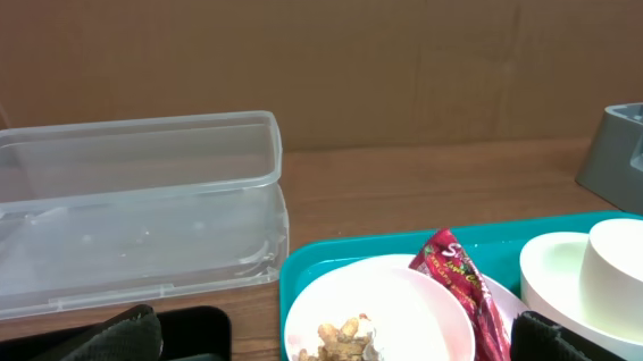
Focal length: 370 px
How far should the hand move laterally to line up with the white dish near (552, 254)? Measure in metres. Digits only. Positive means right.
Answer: +0.187
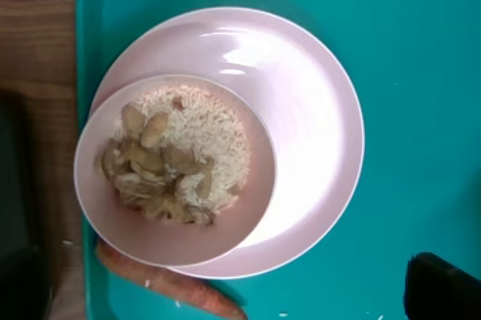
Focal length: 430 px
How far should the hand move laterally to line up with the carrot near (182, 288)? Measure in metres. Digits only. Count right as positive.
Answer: -0.033
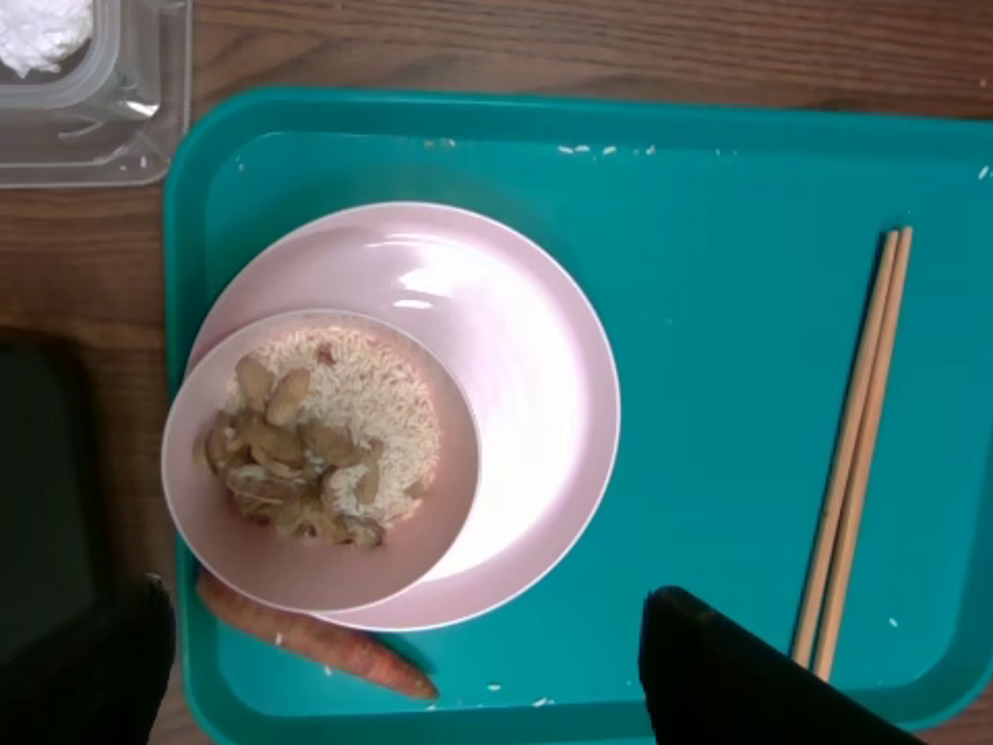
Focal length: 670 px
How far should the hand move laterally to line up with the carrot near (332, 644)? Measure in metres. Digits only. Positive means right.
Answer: -0.034
